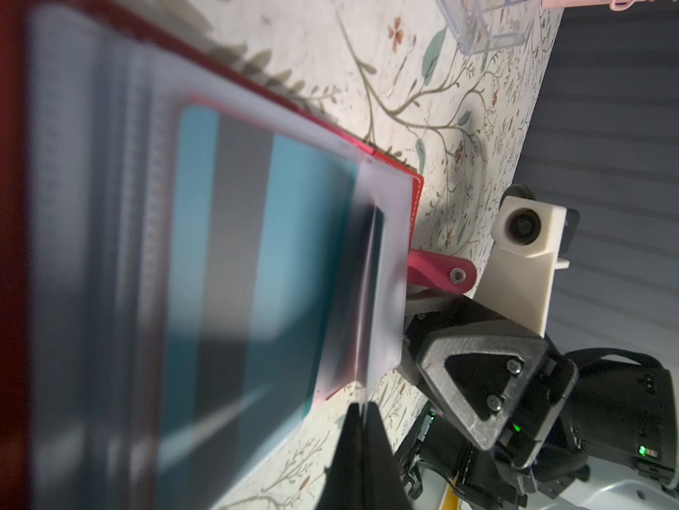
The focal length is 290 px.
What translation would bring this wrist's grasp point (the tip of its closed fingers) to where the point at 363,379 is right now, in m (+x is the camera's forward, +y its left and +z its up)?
(0.026, -0.004, 0.002)

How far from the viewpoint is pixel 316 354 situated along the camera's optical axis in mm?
101

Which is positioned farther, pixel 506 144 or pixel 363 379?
pixel 506 144

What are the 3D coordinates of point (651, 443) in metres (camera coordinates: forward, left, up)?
(0.162, -0.194, -0.109)

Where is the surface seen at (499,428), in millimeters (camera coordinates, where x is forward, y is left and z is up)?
(145, -85, -86)

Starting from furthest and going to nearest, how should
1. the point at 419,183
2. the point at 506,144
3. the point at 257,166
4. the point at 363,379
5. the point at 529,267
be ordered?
the point at 506,144
the point at 529,267
the point at 419,183
the point at 363,379
the point at 257,166

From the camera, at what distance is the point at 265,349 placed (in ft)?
0.25

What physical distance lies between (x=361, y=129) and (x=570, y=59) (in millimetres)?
659

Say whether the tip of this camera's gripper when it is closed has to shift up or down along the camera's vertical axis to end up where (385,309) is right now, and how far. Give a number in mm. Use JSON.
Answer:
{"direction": "up", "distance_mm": 29}

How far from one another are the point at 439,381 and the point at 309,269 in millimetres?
86

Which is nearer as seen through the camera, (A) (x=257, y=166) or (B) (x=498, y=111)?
(A) (x=257, y=166)

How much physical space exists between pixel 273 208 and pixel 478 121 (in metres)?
0.23

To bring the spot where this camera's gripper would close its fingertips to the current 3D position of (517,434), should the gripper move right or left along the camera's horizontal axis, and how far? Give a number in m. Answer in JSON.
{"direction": "right", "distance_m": 0.094}

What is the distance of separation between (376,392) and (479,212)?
25.0cm

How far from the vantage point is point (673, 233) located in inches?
17.70

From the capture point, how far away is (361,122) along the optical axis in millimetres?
105

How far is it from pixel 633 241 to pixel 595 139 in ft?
0.62

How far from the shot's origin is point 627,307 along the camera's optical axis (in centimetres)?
49.6

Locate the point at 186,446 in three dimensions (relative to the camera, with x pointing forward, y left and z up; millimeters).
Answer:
(63, 32, -38)

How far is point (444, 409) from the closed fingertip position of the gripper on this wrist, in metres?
0.07

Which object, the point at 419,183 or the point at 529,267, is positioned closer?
the point at 419,183

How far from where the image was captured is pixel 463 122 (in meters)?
0.20

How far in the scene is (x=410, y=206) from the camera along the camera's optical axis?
0.447ft

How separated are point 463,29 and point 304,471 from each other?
0.771 feet

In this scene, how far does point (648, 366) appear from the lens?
18.7 centimetres

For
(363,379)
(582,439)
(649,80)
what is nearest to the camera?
(363,379)

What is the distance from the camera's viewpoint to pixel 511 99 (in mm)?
314
